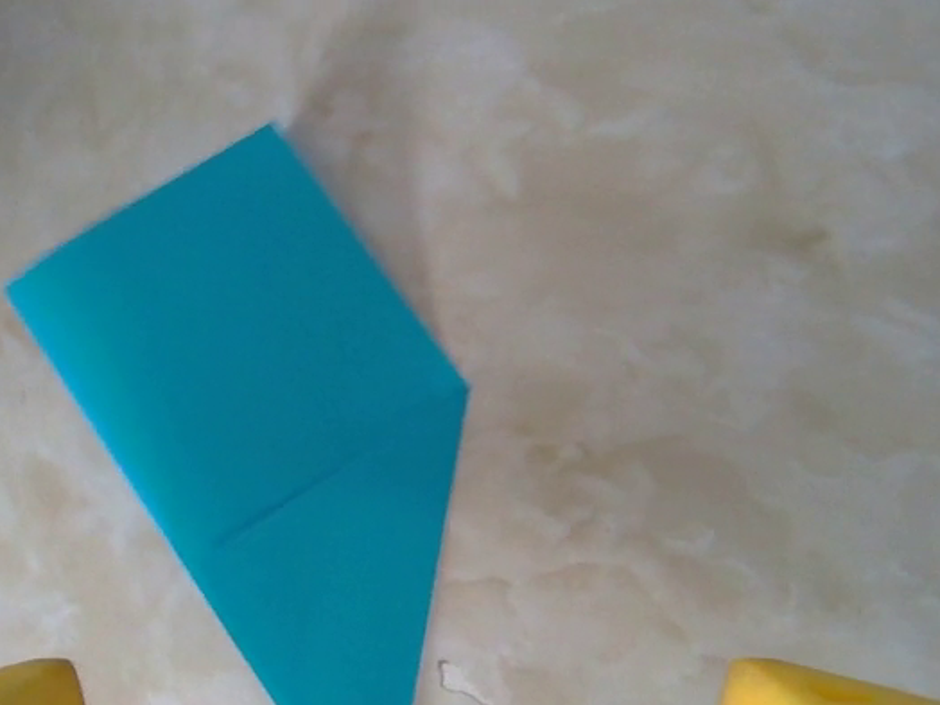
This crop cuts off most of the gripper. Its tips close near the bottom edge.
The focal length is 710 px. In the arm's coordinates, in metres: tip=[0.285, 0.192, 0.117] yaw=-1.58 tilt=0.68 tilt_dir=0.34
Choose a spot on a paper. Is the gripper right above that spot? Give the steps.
Paper: pixel (237, 348)
Where the gripper would land: (505, 624)
Offset right in the picture ≈ -0.073 m
Offset up in the picture ≈ 0.079 m
Picture right, in the arm's axes = (cos(yaw), sin(yaw)) = (cos(-1.58), sin(-1.58)) = (-0.009, -1.000)
Picture up, in the arm's axes = (-sin(yaw), cos(yaw)) = (1.000, -0.009)
Move = offset right * picture right + offset up * picture up = -0.073 * (-0.009, -1.000) + 0.079 * (1.000, -0.009) = (0.080, 0.072) m
Target = tip + move = (0.285, 0.192) + (0.080, 0.072) = (0.365, 0.264) m
Length of the move = sqrt(0.080^2 + 0.072^2) = 0.108 m
Lined up (within 0.02 m)? 0.108 >= 0.02, so no
